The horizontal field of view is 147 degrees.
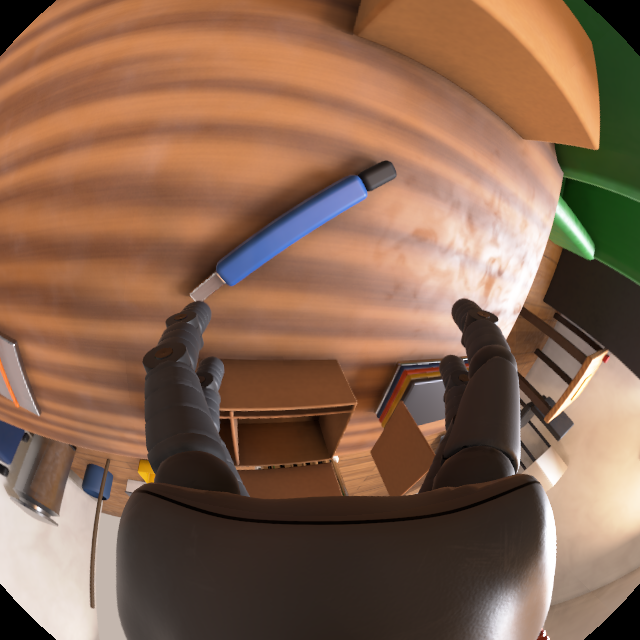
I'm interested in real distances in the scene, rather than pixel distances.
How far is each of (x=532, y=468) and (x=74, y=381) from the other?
2.990 m

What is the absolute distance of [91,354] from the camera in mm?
175

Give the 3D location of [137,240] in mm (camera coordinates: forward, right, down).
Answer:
(145, -136, -59)

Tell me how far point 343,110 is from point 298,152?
0.157 feet

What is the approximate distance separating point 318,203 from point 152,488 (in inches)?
6.47

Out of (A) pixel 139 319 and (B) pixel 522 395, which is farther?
(B) pixel 522 395

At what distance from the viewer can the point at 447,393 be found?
114mm

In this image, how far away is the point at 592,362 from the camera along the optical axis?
2.785 feet

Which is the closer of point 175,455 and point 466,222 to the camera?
point 175,455

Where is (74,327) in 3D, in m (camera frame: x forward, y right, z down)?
(0.156, -0.235, 0.007)

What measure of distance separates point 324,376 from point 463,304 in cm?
14.2

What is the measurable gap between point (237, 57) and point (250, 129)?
62mm

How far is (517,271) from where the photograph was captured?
10.23 inches

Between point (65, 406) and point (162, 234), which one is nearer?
point (162, 234)

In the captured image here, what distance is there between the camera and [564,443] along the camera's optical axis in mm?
1510

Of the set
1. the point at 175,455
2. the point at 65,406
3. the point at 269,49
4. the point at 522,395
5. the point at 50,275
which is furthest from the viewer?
the point at 522,395

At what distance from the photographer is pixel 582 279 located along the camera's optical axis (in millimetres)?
1135

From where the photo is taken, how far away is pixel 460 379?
0.114 metres

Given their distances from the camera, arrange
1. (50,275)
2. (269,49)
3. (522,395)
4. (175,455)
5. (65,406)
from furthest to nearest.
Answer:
1. (522,395)
2. (65,406)
3. (50,275)
4. (269,49)
5. (175,455)

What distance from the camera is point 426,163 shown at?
6.58 inches

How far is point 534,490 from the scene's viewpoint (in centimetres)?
2.2

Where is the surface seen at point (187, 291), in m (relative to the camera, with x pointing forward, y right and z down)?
(0.177, -0.104, -0.022)

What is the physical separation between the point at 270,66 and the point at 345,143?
0.082m
